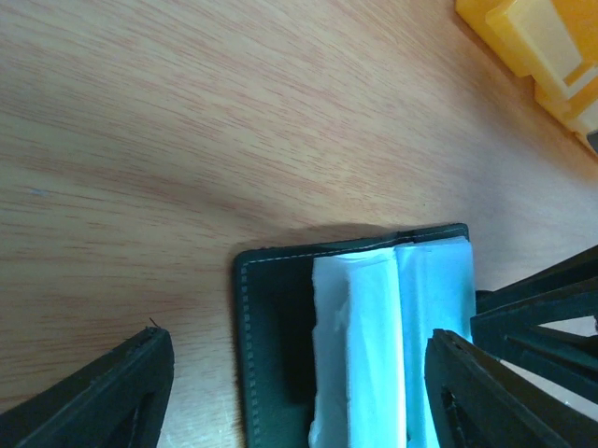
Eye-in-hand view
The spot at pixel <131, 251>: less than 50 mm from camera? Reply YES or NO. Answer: NO
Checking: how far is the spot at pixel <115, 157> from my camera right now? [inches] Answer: That's 3.7 in.
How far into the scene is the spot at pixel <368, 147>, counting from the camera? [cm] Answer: Approximately 16.0 cm.
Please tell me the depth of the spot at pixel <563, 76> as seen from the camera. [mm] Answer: 242 mm or so.
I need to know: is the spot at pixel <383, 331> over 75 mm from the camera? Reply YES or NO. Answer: YES
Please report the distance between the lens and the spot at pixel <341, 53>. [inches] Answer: 5.9 in from the camera.
